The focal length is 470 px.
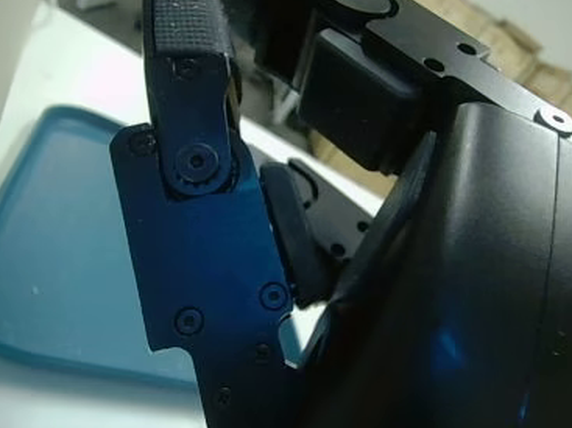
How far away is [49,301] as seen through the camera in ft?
0.657

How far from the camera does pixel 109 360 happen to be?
0.631 ft

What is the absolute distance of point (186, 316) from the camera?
77 mm

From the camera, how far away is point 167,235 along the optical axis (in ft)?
0.253

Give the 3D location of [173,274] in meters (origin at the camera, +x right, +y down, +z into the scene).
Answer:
(-0.018, 0.010, 0.077)

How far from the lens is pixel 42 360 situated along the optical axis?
178 mm

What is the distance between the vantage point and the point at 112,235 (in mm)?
252

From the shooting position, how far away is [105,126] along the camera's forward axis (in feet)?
1.099

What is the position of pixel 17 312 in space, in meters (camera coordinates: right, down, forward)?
(-0.105, 0.038, 0.189)

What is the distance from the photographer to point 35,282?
0.205 meters

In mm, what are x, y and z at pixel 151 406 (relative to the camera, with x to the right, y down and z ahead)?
(-53, 76, 189)

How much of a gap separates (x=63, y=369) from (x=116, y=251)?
0.074 meters

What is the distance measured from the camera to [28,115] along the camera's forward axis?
1.025 feet

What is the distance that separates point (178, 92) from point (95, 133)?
10.87 inches
